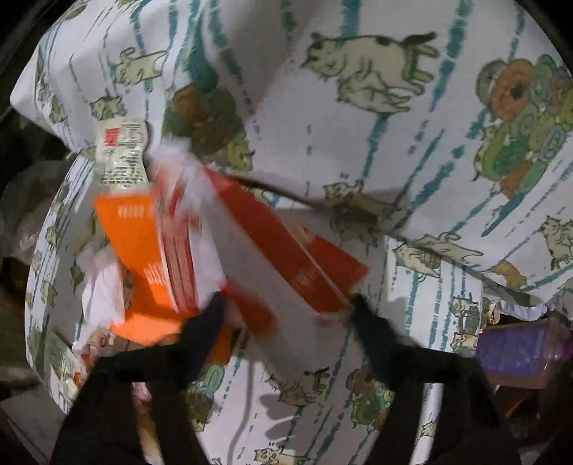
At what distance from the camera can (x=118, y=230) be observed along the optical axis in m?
0.116

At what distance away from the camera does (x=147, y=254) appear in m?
0.128

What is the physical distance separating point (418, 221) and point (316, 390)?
13.5cm

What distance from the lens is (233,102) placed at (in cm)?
7.9

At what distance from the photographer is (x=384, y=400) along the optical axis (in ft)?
0.418

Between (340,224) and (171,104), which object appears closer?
(171,104)

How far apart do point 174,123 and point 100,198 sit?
74 millimetres

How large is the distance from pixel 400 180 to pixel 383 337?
70 mm

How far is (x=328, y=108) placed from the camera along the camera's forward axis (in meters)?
0.073

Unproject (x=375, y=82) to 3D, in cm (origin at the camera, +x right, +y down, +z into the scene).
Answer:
(3.0, -5.1, 5.5)

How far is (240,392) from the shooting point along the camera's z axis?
0.132 meters

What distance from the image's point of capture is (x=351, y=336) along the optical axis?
0.484 feet

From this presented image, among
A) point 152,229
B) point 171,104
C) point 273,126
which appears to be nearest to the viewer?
point 171,104

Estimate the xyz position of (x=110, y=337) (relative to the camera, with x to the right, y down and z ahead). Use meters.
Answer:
(-0.161, 0.090, 0.138)

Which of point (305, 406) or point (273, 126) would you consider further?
point (305, 406)

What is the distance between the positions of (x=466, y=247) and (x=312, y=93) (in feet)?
0.423

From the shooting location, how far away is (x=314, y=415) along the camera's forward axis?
0.126m

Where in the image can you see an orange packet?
[287, 258]
